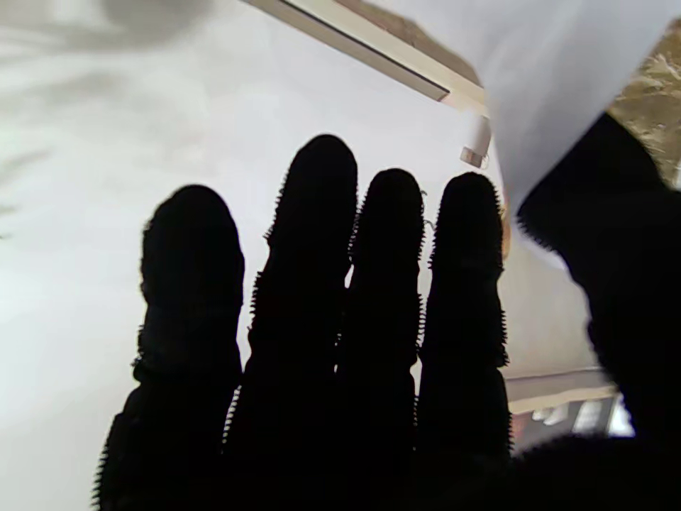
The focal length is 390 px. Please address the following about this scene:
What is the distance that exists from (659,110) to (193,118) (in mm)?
452

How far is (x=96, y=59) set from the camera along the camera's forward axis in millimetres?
321

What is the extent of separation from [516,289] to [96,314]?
574 mm

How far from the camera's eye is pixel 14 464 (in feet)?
1.139

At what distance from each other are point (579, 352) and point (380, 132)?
0.609 metres

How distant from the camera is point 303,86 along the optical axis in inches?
16.25

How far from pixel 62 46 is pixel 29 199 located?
0.404ft

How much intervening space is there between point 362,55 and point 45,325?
406 millimetres

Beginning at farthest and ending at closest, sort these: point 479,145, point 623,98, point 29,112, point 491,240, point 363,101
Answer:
point 479,145, point 363,101, point 623,98, point 29,112, point 491,240

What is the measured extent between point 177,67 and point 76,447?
36.1cm

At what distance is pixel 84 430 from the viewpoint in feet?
1.214

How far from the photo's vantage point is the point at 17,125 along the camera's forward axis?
0.306 meters

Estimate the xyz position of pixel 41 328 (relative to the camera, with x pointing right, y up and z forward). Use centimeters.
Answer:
(-25.7, -6.3, 34.3)

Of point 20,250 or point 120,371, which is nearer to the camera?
point 20,250

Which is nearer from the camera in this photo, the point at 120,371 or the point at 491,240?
the point at 491,240

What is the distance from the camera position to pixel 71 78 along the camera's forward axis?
315 millimetres

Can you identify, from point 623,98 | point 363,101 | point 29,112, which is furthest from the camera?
point 363,101

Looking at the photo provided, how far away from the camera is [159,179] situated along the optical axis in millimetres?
365

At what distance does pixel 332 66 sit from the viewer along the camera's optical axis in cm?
42.4

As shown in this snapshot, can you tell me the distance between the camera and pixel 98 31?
0.317m

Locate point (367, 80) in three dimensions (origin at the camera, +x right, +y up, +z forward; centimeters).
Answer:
(3.2, 20.4, 44.9)

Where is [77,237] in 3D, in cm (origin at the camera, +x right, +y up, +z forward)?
(-22.6, 1.6, 34.3)
